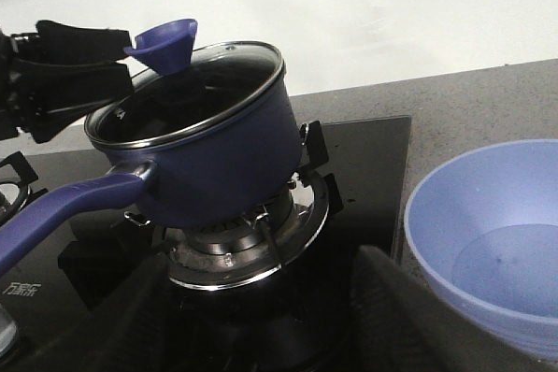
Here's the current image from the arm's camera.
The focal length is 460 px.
To put the light blue bowl near (481, 215) dead centre, is aiming the camera a bit more to the right the correct fix? yes
With the gripper at the image centre, which of its sides is more likely to bump the light blue bowl near (481, 215), left or right? right
